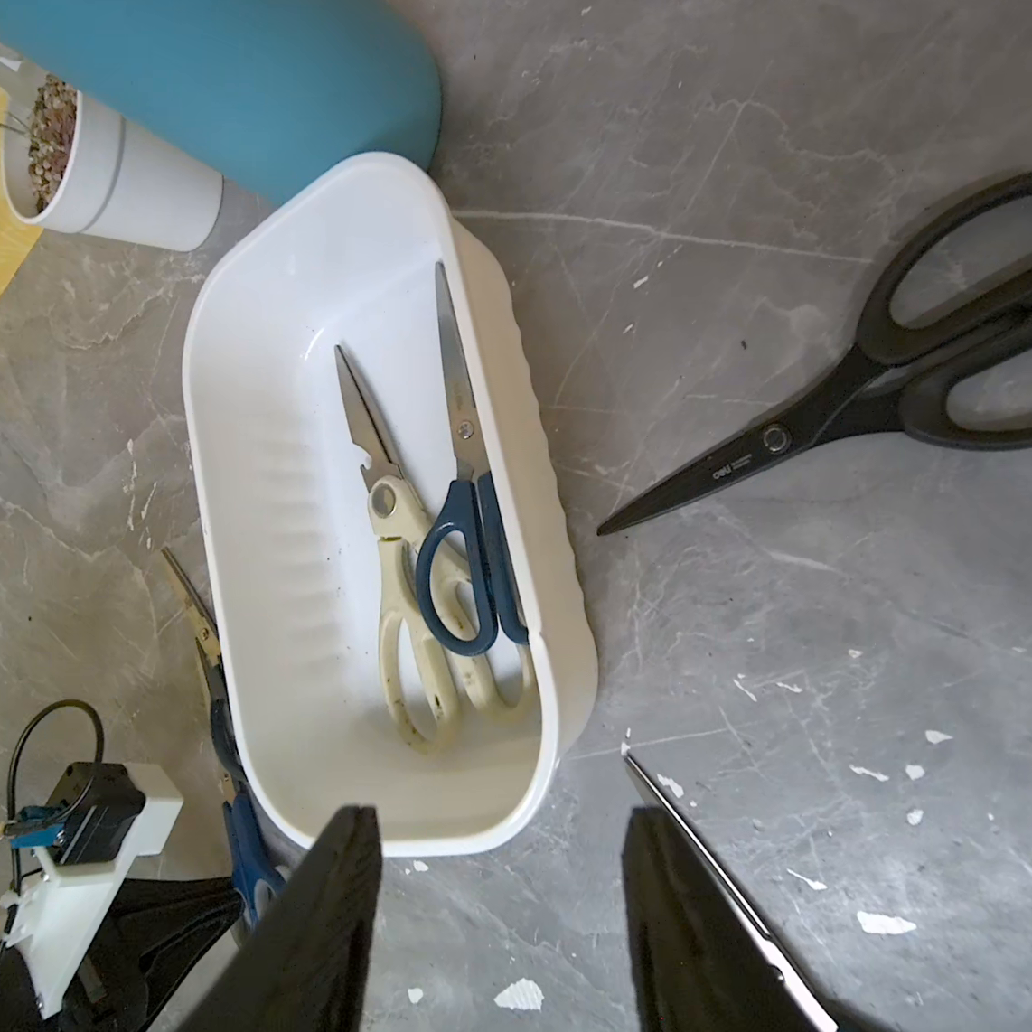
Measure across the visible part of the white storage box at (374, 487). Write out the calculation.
True size: about 24.2 cm
Endpoints: (314, 184), (448, 854)
Size in pixels = sqrt((448 - 314)^2 + (854 - 184)^2) = 683 px
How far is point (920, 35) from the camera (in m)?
0.198
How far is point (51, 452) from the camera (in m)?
0.499
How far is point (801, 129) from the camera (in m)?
0.216
